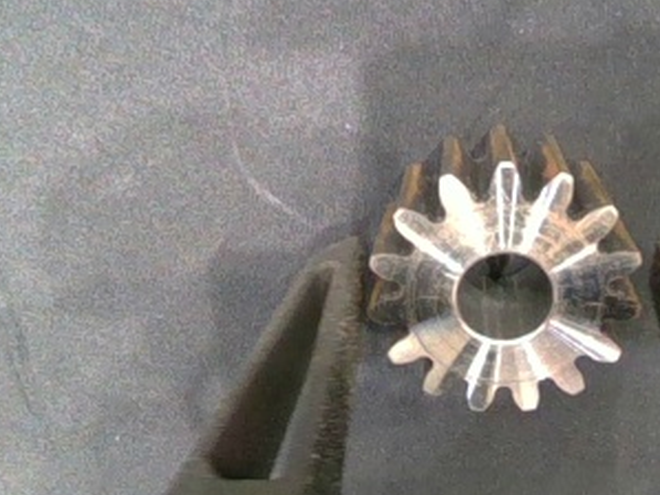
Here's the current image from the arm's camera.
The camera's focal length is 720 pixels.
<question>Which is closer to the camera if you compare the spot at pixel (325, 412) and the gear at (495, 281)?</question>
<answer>Should be the spot at pixel (325, 412).</answer>
